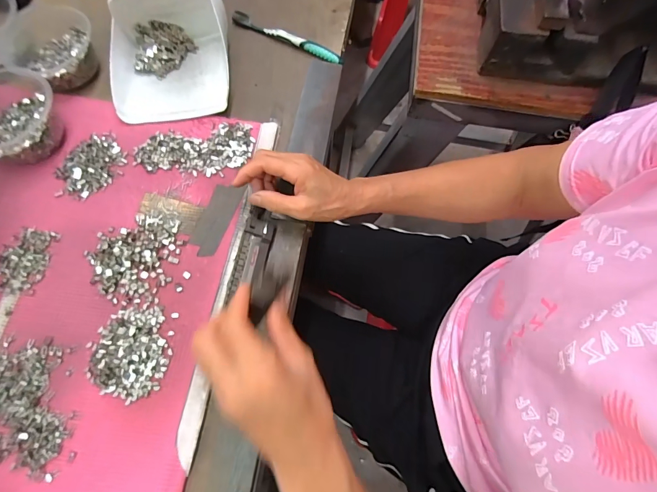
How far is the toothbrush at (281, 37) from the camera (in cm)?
52.7
